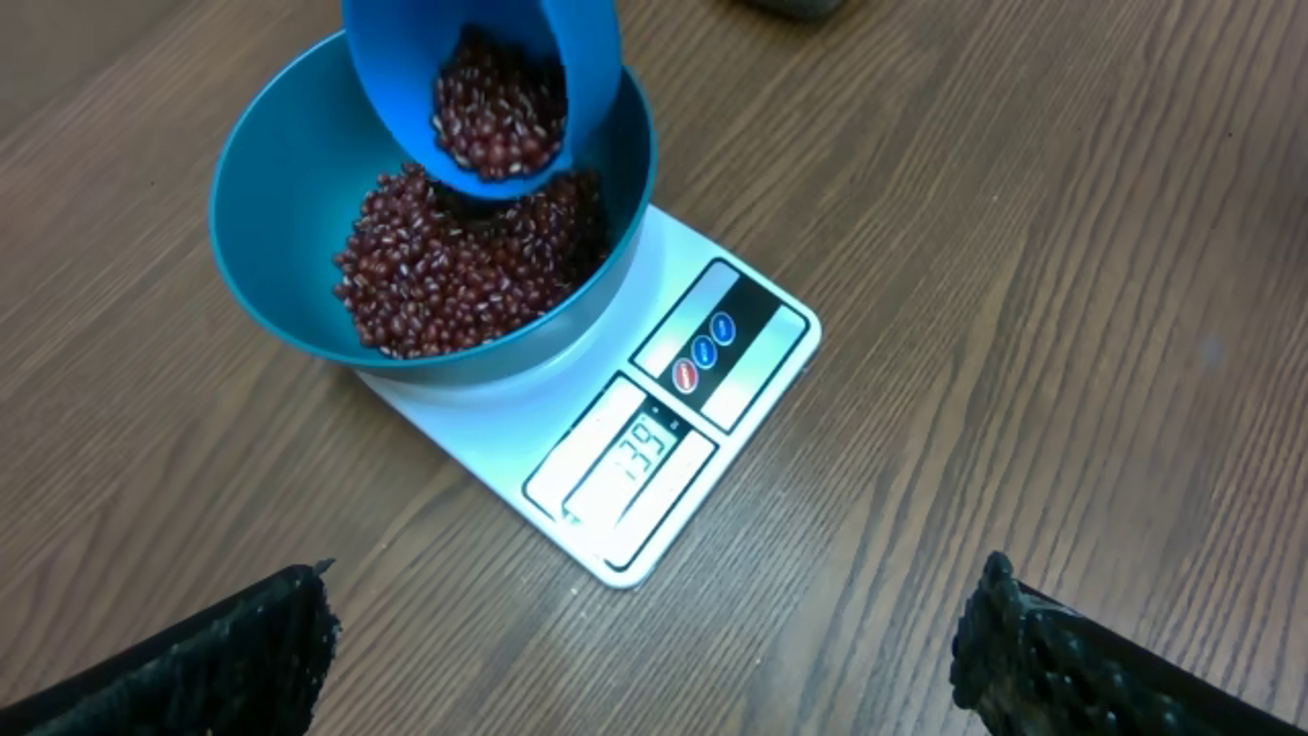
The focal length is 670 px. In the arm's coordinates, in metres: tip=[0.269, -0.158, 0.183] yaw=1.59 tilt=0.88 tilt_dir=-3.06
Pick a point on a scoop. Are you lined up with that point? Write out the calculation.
Scoop: pixel (491, 60)
Where the gripper would land if lowered vertically: (686, 644)
Offset right in the picture ~ -0.065 m
Offset up in the picture ~ 0.193 m
Picture right, in the arm's axes = (cos(yaw), sin(yaw)) = (cos(1.59), sin(1.59)) = (-0.019, 1.000)
Picture up, in the arm's axes = (-sin(yaw), cos(yaw)) = (-1.000, -0.019)
Move = offset right * picture right + offset up * picture up = -0.065 * (-0.019, 1.000) + 0.193 * (-1.000, -0.019) = (-0.192, -0.069) m
Goal = tip + move = (0.269, -0.158) + (-0.192, -0.069) = (0.077, -0.227) m
Length of the move = sqrt((-0.192)**2 + (-0.069)**2) = 0.204 m
Lined up (within 0.02 m)? 0.204 >= 0.02, so no
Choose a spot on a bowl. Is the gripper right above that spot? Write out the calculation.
Bowl: pixel (268, 287)
Where the gripper would land if lowered vertically: (686, 644)
Offset right in the picture ~ -0.153 m
Offset up in the picture ~ 0.120 m
Picture right, in the arm's axes = (cos(yaw), sin(yaw)) = (cos(1.59), sin(1.59)) = (-0.019, 1.000)
Picture up, in the arm's axes = (-sin(yaw), cos(yaw)) = (-1.000, -0.019)
Move = offset right * picture right + offset up * picture up = -0.153 * (-0.019, 1.000) + 0.120 * (-1.000, -0.019) = (-0.117, -0.155) m
Goal = tip + move = (0.269, -0.158) + (-0.117, -0.155) = (0.152, -0.313) m
Length of the move = sqrt((-0.117)**2 + (-0.155)**2) = 0.194 m
Lined up (within 0.02 m)? 0.194 >= 0.02, so no
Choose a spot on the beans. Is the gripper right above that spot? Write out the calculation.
Beans: pixel (471, 258)
Where the gripper would land if lowered vertically: (686, 644)
Offset right in the picture ~ -0.086 m
Offset up in the picture ~ 0.147 m
Picture right, in the arm's axes = (cos(yaw), sin(yaw)) = (cos(1.59), sin(1.59)) = (-0.019, 1.000)
Picture up, in the arm's axes = (-sin(yaw), cos(yaw)) = (-1.000, -0.019)
Move = offset right * picture right + offset up * picture up = -0.086 * (-0.019, 1.000) + 0.147 * (-1.000, -0.019) = (-0.145, -0.089) m
Goal = tip + move = (0.269, -0.158) + (-0.145, -0.089) = (0.124, -0.247) m
Length of the move = sqrt((-0.145)**2 + (-0.089)**2) = 0.170 m
Lined up (within 0.02 m)? 0.170 >= 0.02, so no
